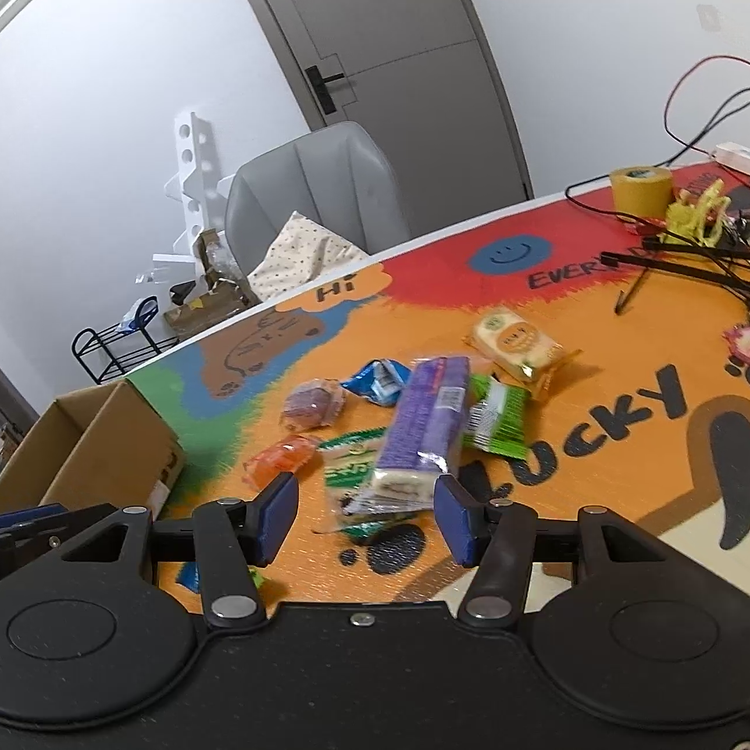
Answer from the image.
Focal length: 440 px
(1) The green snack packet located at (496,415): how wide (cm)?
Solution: Approximately 3.4 cm.
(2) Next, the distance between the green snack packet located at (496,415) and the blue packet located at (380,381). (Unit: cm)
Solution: Close to 9.8 cm.
